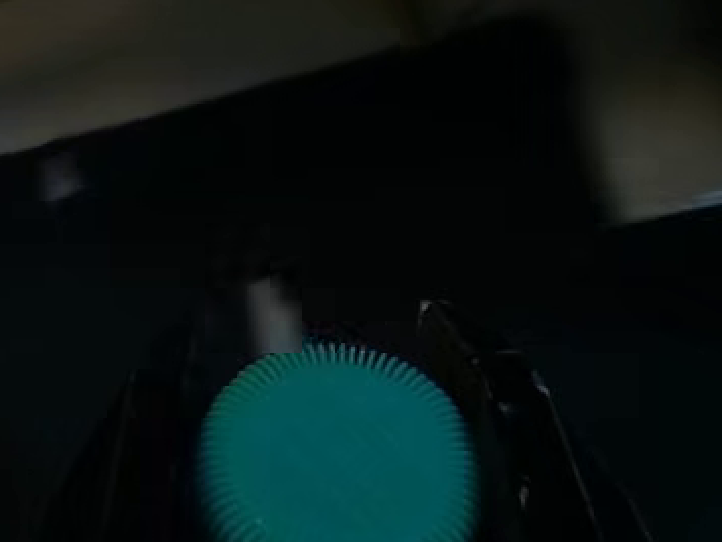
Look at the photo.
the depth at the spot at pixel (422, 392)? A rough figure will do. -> 84 mm
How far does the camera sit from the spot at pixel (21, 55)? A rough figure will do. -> 758 mm
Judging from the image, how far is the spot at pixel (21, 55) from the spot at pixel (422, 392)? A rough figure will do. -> 782 mm
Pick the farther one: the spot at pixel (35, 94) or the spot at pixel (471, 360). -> the spot at pixel (35, 94)
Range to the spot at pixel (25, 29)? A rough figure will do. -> 765 mm
